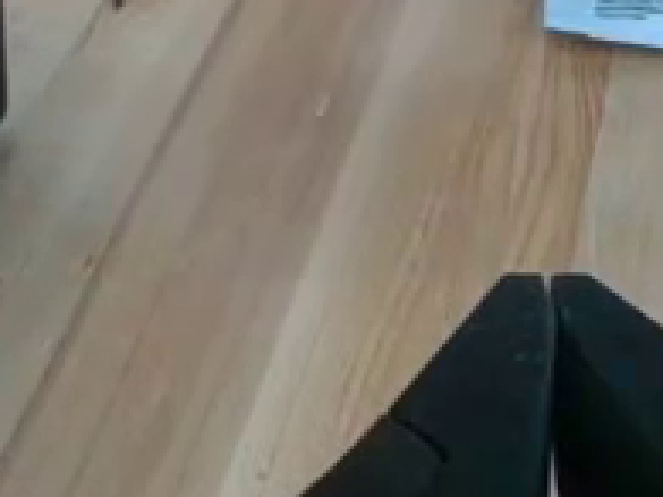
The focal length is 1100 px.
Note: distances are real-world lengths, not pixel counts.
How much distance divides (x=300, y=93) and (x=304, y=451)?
7.4cm

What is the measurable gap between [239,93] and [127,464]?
7.7cm

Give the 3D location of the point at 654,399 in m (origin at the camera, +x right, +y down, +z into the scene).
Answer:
(0.023, 0.011, 0.077)

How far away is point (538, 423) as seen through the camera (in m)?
0.07

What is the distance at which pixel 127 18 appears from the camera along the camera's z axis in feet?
0.76

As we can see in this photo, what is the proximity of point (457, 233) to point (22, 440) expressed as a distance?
0.08 meters

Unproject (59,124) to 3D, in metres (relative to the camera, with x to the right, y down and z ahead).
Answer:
(-0.051, -0.024, 0.215)

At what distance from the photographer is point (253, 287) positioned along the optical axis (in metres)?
0.19

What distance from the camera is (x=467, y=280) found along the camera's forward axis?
0.19m

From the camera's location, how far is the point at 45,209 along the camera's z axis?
0.20 metres

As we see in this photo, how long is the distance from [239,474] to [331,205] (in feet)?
0.17

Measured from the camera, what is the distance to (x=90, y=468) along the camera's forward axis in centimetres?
17.5

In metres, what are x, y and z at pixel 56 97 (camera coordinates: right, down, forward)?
(-0.053, -0.030, 0.220)

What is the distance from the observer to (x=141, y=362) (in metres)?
0.18

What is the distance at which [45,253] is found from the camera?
199 millimetres

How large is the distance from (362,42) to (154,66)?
4.2cm

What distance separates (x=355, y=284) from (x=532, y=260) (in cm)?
3.1

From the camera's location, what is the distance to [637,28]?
0.716 ft
